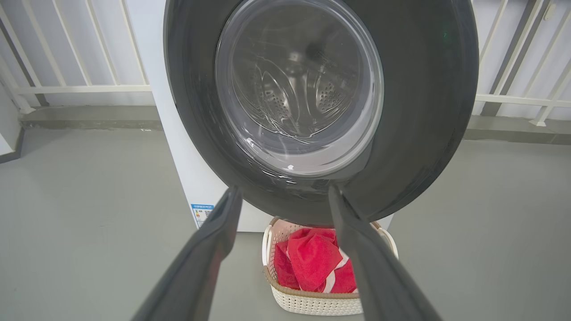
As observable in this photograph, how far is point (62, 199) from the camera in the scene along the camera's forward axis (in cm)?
82.4

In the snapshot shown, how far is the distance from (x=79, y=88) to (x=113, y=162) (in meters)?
0.588

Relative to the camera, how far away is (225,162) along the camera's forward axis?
1.575ft

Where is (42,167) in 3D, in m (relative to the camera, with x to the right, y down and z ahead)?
(-1.206, 0.052, 1.013)

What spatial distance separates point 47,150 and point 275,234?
1.471m

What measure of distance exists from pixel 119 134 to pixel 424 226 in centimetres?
163.7

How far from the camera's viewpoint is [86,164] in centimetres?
103.3

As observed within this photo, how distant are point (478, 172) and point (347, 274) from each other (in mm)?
879

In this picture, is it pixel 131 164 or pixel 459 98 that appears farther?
pixel 131 164

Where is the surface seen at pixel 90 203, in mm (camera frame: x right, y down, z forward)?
(-748, 180, 805)

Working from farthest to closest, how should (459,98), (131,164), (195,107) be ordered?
1. (131,164)
2. (195,107)
3. (459,98)

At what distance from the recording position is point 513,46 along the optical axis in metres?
1.126

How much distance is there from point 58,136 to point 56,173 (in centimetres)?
53.7

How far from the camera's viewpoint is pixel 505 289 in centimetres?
51.7

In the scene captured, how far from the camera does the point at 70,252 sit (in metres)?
0.628

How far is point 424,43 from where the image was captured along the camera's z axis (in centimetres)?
22.2

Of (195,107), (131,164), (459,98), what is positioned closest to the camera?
(459,98)

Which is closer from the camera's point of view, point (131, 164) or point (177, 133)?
point (177, 133)

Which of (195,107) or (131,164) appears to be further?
(131,164)

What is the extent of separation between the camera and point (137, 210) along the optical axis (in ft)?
2.540

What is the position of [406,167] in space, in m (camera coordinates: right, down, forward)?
(0.165, 0.015, 0.297)

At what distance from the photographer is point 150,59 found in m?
0.403
